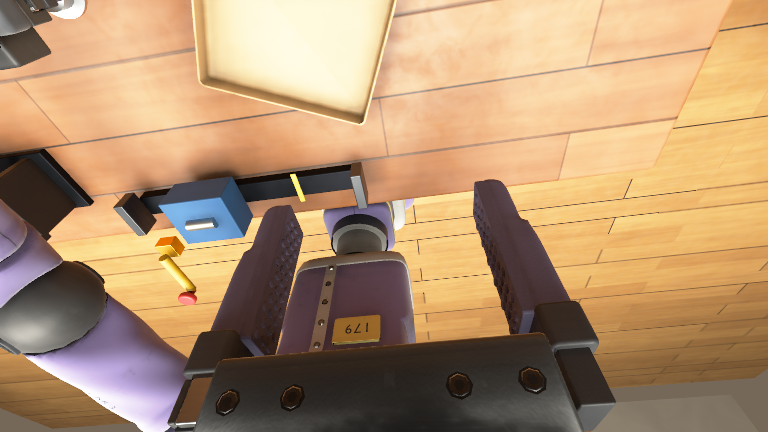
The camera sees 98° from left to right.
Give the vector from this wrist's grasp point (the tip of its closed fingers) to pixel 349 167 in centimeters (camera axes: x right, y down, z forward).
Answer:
(-5.1, -6.9, 36.2)

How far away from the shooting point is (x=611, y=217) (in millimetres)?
1679

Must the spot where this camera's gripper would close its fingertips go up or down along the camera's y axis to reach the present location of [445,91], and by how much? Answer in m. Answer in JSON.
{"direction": "up", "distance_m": 0.158}

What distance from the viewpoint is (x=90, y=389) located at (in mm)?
317

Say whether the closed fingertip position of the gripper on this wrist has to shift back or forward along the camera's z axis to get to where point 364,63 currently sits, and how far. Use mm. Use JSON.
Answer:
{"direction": "forward", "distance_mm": 270}

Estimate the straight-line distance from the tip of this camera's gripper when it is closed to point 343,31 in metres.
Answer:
0.325

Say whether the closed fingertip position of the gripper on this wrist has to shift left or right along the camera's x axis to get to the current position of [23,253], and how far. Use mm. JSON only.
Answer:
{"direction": "left", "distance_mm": 290}

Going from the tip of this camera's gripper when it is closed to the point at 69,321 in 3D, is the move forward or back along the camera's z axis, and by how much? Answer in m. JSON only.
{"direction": "forward", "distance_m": 0.161}

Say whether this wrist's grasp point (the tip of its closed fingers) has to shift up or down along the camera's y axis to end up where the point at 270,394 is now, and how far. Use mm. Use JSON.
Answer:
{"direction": "down", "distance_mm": 37}

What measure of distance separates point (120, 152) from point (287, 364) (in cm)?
56.1

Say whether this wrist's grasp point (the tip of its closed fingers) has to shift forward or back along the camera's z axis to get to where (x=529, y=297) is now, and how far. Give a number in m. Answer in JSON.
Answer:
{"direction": "back", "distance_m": 0.047}

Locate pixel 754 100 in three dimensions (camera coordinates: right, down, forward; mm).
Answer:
(1425, -444, 1281)

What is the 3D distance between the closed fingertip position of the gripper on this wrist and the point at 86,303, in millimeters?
333

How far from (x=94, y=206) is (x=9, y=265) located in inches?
13.59

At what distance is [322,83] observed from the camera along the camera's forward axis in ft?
1.362

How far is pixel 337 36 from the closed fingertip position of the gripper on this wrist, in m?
0.326

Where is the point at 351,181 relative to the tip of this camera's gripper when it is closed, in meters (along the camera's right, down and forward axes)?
(-0.044, -0.045, 0.327)

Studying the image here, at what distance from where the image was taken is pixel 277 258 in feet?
0.357

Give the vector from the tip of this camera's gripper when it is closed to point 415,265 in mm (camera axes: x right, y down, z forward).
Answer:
(180, 285, 1772)

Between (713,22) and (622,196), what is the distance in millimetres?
1432
